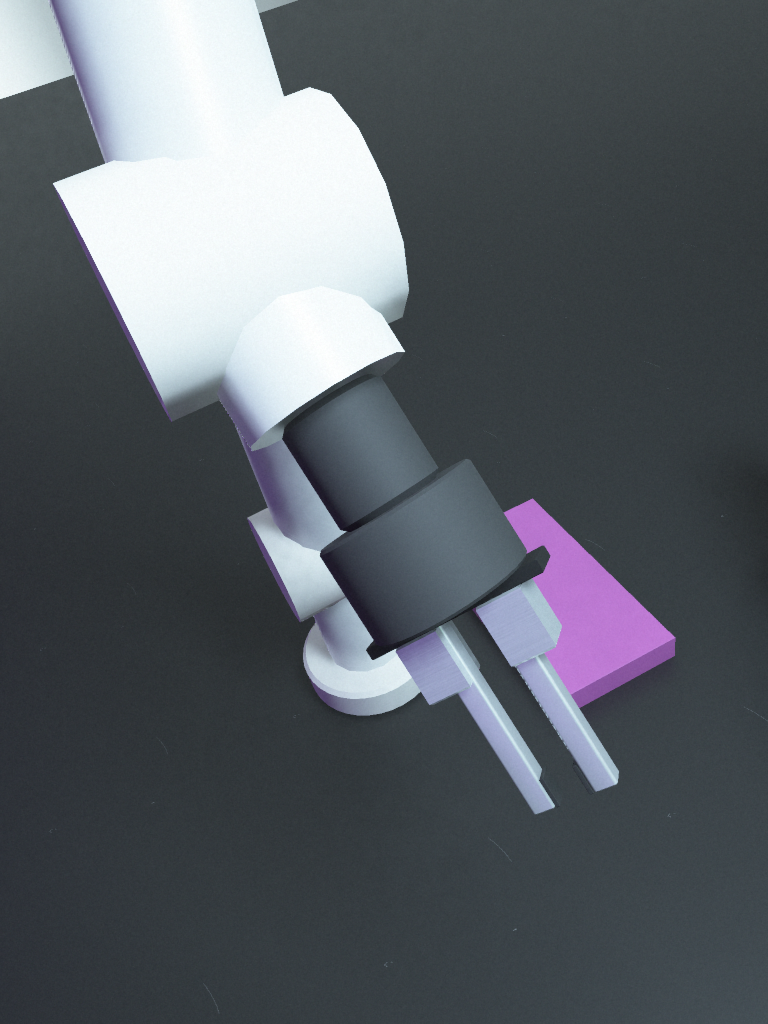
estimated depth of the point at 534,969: 56.1 cm
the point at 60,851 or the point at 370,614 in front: the point at 370,614
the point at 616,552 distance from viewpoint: 83.1 cm
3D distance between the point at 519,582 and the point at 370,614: 6.0 cm
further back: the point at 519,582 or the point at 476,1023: the point at 476,1023
